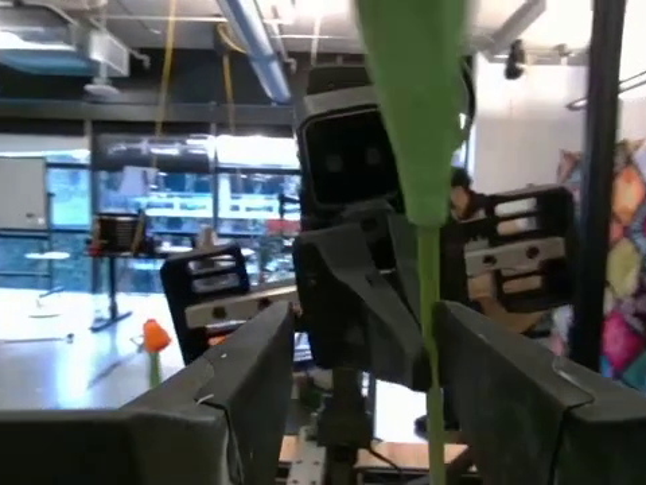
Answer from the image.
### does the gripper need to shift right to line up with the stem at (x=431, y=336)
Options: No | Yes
Yes

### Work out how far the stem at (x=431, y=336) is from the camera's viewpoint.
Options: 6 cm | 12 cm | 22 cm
12 cm

